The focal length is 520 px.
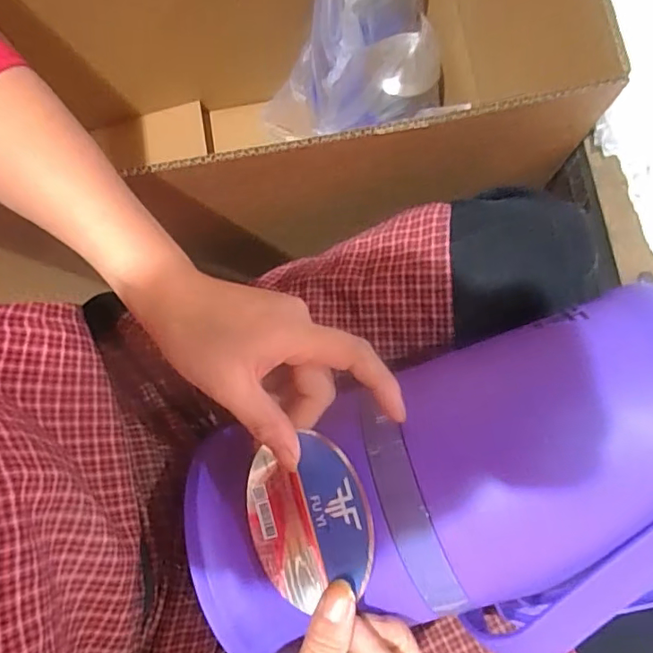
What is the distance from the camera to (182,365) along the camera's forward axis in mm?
277

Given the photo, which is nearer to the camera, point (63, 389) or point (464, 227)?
point (63, 389)

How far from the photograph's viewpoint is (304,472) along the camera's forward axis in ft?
0.933

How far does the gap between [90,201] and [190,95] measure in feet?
3.237

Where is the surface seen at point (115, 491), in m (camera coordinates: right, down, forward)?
(-0.119, 0.094, 0.294)

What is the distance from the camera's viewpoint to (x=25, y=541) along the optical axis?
210 mm

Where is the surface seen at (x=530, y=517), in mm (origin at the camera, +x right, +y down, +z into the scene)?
(103, 96, 257)

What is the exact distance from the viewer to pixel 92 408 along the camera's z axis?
0.294 m

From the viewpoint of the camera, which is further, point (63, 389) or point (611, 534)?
point (63, 389)

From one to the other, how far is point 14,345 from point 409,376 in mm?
220

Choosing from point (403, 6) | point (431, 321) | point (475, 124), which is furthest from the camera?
point (403, 6)

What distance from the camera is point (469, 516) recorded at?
0.262 metres

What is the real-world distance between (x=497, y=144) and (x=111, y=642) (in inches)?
16.93

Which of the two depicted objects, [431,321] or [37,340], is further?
[431,321]

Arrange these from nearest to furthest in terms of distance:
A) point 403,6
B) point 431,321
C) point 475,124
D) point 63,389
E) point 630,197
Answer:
point 63,389, point 431,321, point 475,124, point 630,197, point 403,6

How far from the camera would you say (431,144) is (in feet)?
1.306

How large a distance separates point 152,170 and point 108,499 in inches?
8.57

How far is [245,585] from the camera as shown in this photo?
0.291 m

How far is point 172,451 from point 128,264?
149mm

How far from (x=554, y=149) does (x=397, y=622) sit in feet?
1.285

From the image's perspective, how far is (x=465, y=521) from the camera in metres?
0.263

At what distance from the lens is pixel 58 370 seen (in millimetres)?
280

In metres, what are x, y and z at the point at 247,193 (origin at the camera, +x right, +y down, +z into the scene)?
(-0.063, -0.106, 0.418)
